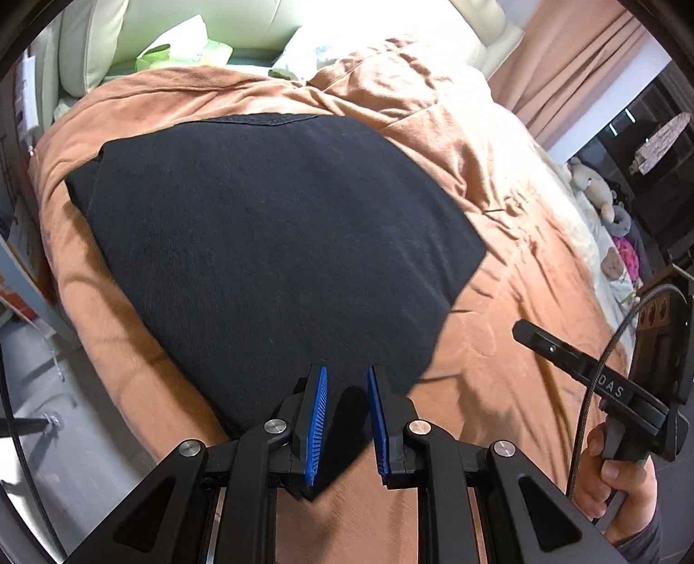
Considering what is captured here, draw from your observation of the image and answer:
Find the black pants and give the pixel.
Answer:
(269, 248)

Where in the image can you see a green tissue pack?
(182, 52)

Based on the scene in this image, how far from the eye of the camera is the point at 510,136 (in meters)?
0.726

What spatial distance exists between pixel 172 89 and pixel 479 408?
1.402 feet

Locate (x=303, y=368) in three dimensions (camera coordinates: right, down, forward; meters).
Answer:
(-0.020, 0.039, 0.122)

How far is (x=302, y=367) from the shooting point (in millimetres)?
122

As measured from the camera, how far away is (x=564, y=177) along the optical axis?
1.000m

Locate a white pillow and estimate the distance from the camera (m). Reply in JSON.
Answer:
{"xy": [310, 59], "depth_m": 0.345}

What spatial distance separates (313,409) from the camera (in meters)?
0.082

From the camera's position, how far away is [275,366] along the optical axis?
0.116 meters

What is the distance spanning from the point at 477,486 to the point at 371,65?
46.8 cm

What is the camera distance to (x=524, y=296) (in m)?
0.350

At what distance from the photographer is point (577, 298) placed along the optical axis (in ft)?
1.649

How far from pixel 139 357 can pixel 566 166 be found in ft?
5.920

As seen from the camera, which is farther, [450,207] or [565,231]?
[565,231]

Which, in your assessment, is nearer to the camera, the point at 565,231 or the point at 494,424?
the point at 494,424

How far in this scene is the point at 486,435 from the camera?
7.31 inches

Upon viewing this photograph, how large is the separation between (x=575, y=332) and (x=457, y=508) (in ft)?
1.928

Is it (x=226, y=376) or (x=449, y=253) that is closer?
(x=226, y=376)

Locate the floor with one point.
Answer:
[36,394]

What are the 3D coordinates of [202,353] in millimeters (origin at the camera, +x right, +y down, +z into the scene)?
(-60, 29, 104)

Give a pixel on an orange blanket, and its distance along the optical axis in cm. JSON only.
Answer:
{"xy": [502, 239], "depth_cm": 41.0}
